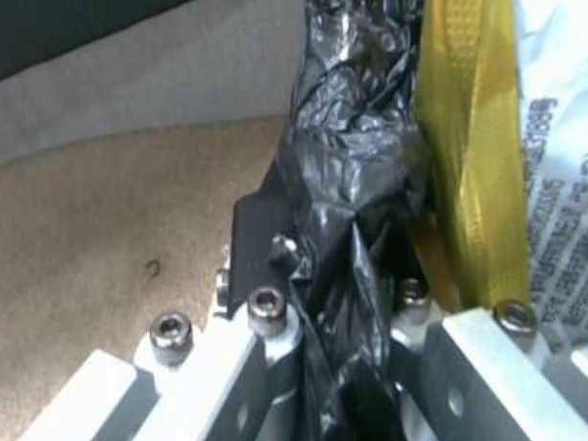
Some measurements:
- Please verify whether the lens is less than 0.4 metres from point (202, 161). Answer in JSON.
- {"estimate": false}
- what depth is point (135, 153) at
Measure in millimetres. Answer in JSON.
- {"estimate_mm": 541}
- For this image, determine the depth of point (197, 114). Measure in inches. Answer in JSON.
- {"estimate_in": 20.4}
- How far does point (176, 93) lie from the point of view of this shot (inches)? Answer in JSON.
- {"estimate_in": 19.2}
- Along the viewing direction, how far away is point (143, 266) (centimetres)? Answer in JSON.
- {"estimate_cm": 50.0}
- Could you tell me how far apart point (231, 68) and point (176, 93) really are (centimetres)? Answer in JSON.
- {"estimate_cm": 7.2}
